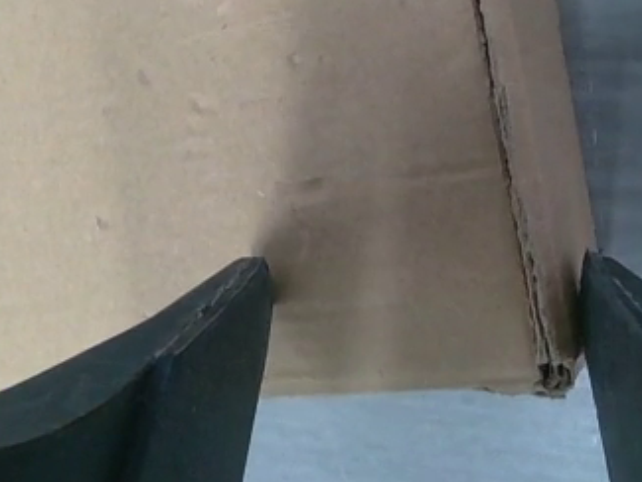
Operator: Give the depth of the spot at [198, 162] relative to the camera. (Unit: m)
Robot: 0.156 m
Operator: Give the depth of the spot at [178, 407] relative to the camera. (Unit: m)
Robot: 0.101 m
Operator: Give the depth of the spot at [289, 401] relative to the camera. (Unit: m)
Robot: 0.233 m
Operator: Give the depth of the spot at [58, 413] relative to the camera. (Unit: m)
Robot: 0.082 m
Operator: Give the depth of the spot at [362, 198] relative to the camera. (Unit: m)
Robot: 0.142 m
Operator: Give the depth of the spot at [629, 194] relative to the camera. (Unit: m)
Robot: 0.178 m
